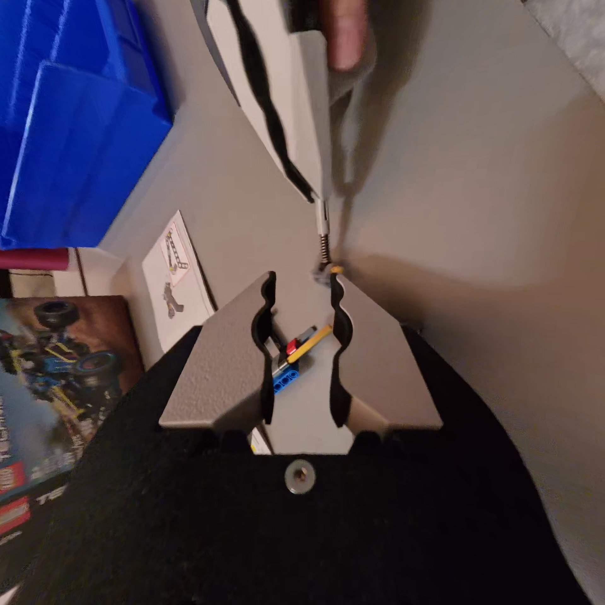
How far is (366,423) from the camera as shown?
67mm

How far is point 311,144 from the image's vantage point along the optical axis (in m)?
0.118

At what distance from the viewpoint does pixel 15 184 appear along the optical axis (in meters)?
0.261

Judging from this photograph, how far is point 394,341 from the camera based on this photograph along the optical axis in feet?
0.290

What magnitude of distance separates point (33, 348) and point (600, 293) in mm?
442

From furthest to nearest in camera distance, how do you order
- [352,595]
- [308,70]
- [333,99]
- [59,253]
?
[59,253] → [333,99] → [308,70] → [352,595]

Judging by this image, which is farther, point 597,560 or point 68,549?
point 597,560

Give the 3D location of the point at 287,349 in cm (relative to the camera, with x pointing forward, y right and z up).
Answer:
(18.2, -1.1, -3.4)

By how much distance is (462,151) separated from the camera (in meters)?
0.130

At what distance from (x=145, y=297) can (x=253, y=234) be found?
0.204m

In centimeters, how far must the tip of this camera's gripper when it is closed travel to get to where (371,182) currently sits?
7.4

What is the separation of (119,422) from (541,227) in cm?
17.4

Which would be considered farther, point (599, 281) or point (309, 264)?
point (309, 264)

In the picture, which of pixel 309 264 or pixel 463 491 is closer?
pixel 463 491

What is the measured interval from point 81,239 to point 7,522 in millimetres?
336

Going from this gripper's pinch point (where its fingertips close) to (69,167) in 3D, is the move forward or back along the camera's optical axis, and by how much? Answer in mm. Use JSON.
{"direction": "forward", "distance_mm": 115}

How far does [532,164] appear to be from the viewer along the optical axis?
0.116 metres

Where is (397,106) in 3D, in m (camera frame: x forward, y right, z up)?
(0.147, 0.055, 0.113)

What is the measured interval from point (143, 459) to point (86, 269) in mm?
529

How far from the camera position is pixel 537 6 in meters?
0.168

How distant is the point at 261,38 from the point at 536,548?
0.171m

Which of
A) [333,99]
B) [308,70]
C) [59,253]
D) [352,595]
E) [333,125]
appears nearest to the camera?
[352,595]

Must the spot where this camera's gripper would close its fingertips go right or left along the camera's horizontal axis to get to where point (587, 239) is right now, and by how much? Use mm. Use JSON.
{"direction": "right", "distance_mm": 120}

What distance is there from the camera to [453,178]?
13.3cm

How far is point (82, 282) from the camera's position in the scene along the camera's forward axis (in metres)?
0.465

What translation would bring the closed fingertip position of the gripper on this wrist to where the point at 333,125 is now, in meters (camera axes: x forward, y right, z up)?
(0.017, 0.021, 0.104)

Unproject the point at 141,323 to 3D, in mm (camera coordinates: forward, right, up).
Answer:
(338, -214, -28)
